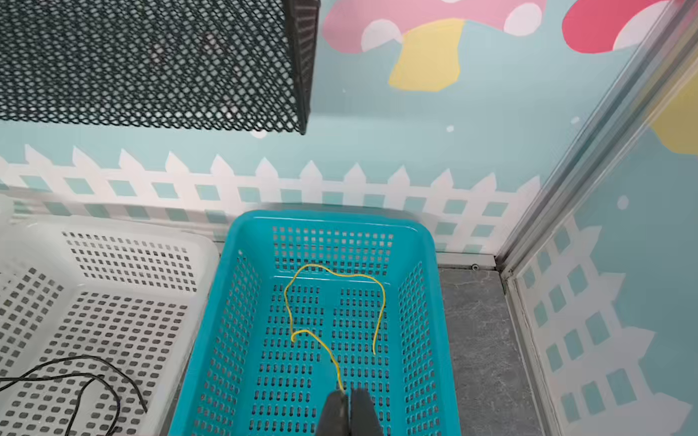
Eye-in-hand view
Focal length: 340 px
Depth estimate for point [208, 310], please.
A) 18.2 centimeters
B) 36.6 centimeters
B
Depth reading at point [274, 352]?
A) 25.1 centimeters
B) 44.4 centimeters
B
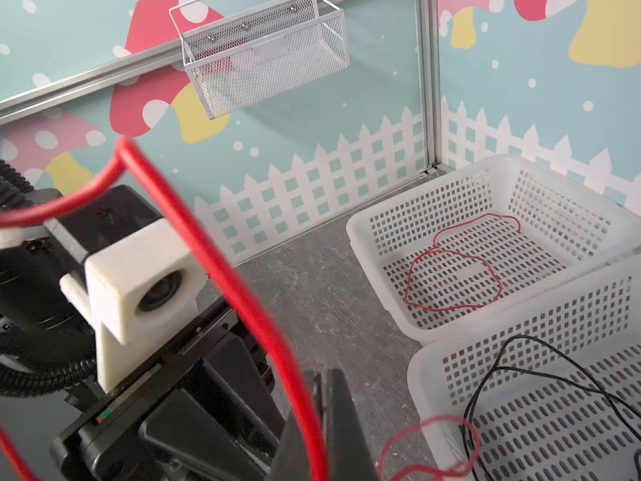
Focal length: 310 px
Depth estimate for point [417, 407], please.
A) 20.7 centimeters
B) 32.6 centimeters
B
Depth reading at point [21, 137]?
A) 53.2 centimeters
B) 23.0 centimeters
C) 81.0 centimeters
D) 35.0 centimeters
A
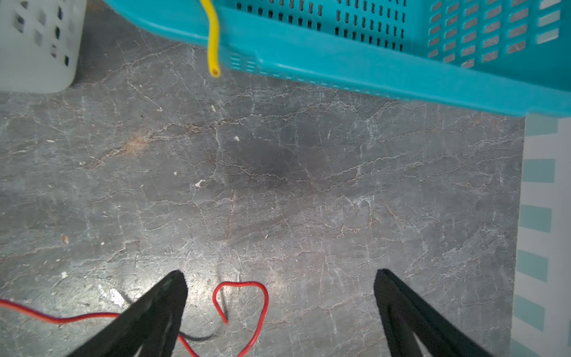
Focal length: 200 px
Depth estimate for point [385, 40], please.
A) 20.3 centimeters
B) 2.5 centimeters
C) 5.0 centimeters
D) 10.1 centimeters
A
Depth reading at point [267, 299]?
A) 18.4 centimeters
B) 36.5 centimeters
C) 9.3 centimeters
A
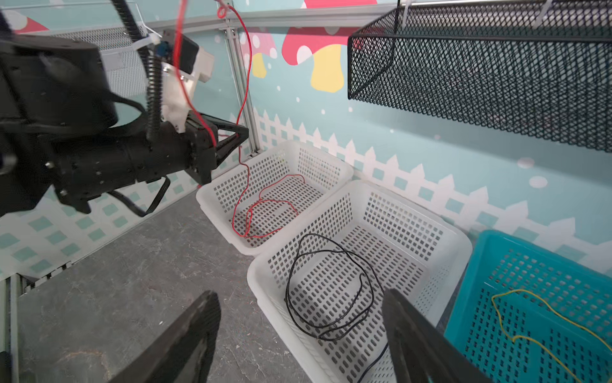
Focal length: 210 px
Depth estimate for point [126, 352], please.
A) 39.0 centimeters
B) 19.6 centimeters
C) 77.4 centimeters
A
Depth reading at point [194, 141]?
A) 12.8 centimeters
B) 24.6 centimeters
B
